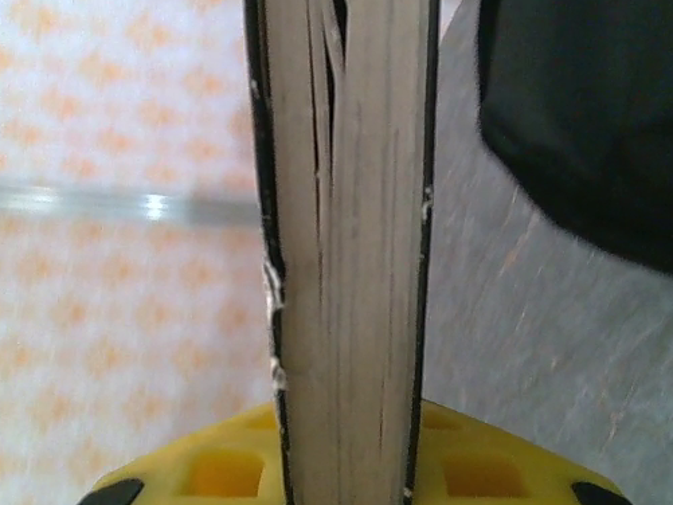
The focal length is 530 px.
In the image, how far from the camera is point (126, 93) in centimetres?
69.8

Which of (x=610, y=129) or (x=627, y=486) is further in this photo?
(x=627, y=486)

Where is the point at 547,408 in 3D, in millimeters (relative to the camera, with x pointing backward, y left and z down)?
(-402, -162, 120)

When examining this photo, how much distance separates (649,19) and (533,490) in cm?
23.8

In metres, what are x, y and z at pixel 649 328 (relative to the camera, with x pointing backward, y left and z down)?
(-0.309, -0.188, 0.046)

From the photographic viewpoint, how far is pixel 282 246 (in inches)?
2.09

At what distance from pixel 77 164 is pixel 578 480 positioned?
89.6 cm

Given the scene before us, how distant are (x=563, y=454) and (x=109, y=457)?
61.4cm

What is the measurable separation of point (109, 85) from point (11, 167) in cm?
26.4

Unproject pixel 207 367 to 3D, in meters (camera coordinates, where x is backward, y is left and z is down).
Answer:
(-0.830, 0.199, 0.177)

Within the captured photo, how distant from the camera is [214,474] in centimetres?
7.3

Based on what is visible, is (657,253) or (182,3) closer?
(657,253)

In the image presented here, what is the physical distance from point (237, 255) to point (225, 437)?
0.863 meters

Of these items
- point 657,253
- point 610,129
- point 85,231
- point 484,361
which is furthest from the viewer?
point 85,231

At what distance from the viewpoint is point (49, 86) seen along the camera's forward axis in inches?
26.71

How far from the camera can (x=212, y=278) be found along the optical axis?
0.895 meters

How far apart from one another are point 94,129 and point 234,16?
296 mm

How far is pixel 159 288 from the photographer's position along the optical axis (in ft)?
2.842

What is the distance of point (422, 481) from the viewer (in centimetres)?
6.5

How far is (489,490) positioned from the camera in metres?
0.073

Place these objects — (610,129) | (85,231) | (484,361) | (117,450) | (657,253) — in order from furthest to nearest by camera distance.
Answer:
(85,231) → (117,450) → (484,361) → (610,129) → (657,253)

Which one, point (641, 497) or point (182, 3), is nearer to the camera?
point (641, 497)

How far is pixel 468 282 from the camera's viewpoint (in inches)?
21.01
